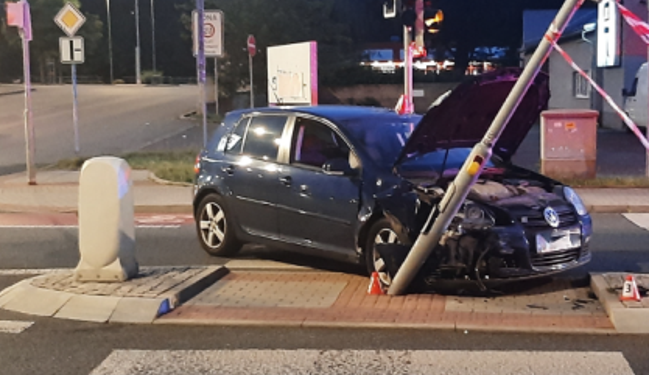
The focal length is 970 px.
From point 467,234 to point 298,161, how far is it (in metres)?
2.23

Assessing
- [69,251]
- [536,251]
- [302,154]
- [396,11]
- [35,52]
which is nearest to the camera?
[536,251]

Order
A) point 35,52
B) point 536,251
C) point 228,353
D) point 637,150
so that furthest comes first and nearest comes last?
point 35,52, point 637,150, point 536,251, point 228,353

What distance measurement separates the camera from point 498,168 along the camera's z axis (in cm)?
898

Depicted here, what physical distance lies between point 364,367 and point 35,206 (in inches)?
405

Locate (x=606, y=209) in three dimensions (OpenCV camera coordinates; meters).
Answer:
(4.24, 0.33, 14.38)

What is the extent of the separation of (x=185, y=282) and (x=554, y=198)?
332 cm

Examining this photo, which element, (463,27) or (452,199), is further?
(463,27)

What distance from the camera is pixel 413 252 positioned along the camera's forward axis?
8.01 m

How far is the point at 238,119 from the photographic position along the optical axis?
1063 cm

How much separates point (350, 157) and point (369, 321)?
2.07m

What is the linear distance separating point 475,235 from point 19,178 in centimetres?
1374

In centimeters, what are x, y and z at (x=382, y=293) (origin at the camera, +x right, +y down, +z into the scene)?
(50, 92, 842)

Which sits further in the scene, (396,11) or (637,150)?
(637,150)

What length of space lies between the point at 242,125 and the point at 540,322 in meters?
4.43

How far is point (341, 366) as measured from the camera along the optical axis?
643 centimetres

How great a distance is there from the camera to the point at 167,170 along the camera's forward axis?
18814 mm

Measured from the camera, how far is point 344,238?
8902 mm

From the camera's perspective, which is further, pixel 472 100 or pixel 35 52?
pixel 35 52

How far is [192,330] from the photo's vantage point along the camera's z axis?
7471 mm

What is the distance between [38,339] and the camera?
24.0 feet

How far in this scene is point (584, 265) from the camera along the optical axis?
30.1 ft

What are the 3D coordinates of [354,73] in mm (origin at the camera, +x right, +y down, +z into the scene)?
(1410, -5389, 45829)
